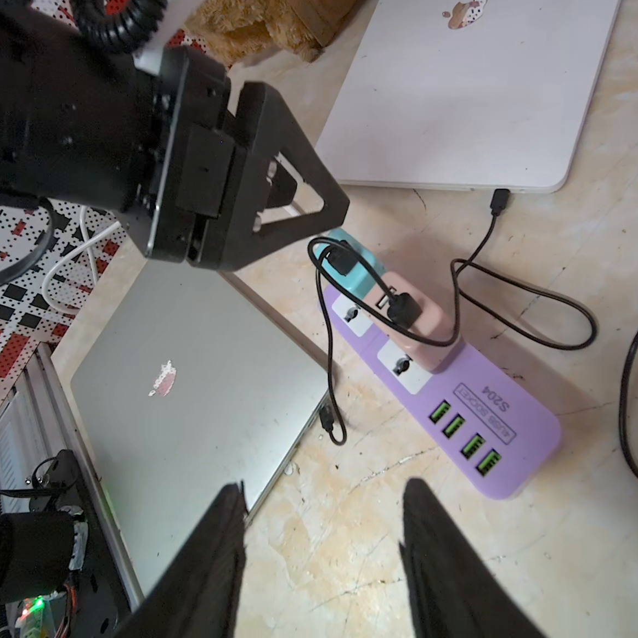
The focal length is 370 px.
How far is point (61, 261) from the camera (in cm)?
49.6
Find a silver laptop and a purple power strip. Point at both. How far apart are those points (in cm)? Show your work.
Silver laptop: at (199, 392), depth ~ 32.6 cm
Purple power strip: at (503, 415), depth ~ 18.0 cm
Offset in the image plane ~ 19.6 cm
Depth offset = 32.6 - 18.0 = 14.6 cm
Distance = sqrt(offset in the image plane**2 + depth offset**2) = sqrt(19.6**2 + 14.6**2) = 24.4 cm
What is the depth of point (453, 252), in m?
0.257
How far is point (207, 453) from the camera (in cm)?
29.7
